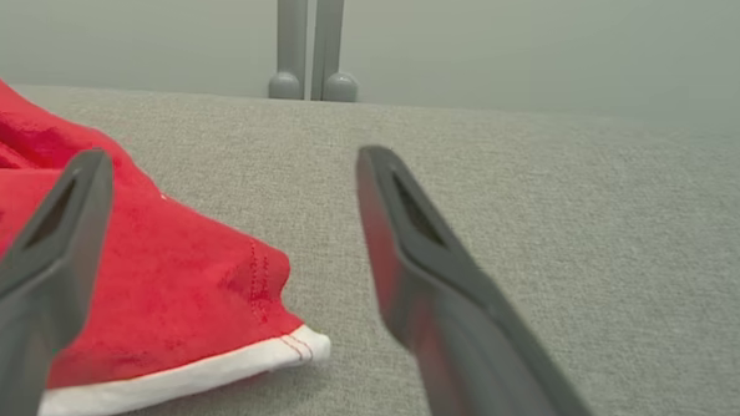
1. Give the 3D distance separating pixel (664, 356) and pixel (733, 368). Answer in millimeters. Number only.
26
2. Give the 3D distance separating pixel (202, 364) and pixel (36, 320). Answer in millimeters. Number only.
146
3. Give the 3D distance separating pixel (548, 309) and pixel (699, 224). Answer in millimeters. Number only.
121
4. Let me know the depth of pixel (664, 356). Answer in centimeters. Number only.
29
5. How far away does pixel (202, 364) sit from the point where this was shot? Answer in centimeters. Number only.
21
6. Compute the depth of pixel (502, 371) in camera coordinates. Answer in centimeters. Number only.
8
